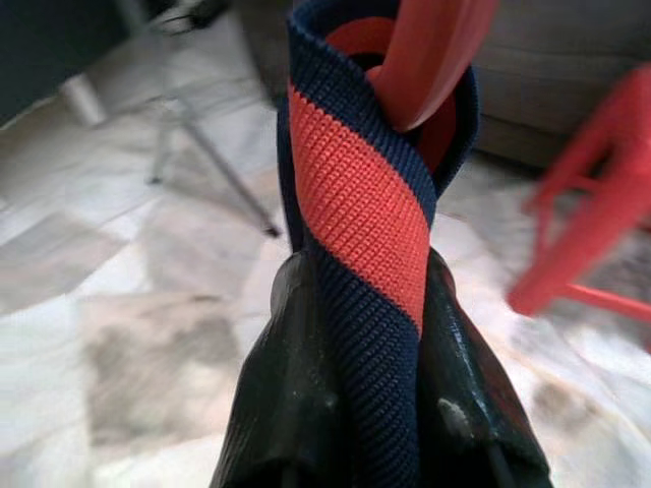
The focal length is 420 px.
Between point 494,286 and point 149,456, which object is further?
point 494,286

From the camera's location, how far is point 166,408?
2.606 ft

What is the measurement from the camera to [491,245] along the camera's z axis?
99.3 cm

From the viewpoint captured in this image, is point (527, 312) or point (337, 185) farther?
point (527, 312)

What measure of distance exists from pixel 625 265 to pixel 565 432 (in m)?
0.446

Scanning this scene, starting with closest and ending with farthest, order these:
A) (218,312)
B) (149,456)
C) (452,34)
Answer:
(452,34), (149,456), (218,312)

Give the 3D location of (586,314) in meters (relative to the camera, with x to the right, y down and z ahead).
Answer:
(0.565, 0.164, 0.897)

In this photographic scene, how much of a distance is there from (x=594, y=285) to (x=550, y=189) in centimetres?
24.2

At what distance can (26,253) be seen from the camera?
99.4cm

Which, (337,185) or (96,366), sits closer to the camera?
(337,185)

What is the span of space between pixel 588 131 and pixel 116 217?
3.708ft

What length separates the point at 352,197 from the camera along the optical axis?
0.189 ft

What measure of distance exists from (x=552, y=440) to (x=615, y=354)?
0.808ft

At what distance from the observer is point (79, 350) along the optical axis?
2.823 feet

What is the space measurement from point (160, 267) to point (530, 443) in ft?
3.310

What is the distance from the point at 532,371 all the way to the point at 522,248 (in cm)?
30.1

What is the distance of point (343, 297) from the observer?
0.192 ft

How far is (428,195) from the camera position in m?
0.063

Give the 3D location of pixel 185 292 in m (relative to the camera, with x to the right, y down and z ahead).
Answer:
(-0.328, 0.118, 0.929)

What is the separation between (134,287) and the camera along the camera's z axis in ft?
3.077

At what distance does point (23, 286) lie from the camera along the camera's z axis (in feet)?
3.100

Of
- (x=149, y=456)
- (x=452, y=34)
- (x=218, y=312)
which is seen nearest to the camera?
(x=452, y=34)

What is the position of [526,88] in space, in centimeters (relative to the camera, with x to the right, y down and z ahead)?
(42.6, -32.8, 88.5)
